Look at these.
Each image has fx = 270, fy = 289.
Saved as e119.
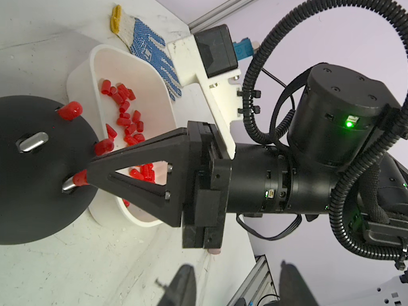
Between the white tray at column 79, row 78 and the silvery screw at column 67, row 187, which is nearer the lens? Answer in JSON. {"value": "silvery screw"}
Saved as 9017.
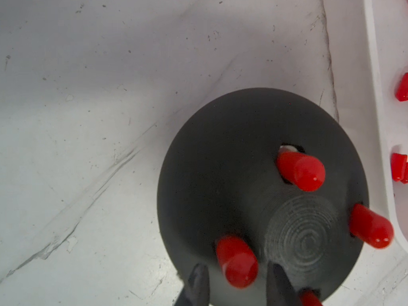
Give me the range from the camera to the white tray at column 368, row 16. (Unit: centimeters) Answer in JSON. {"value_cm": 14.5}
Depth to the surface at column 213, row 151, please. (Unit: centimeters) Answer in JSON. {"value_cm": 11.7}
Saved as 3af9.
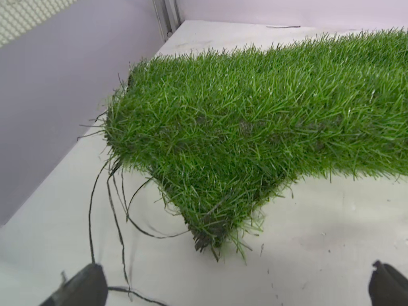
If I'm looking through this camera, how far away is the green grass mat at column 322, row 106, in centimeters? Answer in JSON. {"value_cm": 16.4}
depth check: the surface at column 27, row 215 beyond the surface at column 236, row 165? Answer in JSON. {"value": true}
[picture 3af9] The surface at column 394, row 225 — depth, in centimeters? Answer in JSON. {"value_cm": 17.2}
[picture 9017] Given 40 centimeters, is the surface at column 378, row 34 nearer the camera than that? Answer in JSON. {"value": true}
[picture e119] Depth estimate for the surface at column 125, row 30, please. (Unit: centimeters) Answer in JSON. {"value_cm": 54.9}
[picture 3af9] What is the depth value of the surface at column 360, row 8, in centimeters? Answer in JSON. {"value_cm": 33.8}
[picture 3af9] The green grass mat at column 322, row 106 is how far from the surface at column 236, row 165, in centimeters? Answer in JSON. {"value_cm": 7.2}
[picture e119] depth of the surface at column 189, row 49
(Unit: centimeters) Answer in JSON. {"value_cm": 18.7}
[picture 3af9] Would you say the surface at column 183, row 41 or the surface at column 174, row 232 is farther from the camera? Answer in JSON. {"value": "surface at column 183, row 41"}
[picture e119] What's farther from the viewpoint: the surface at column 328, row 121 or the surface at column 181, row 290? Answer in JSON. {"value": "surface at column 328, row 121"}
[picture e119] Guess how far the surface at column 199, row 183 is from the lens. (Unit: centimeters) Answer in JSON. {"value_cm": 19.3}
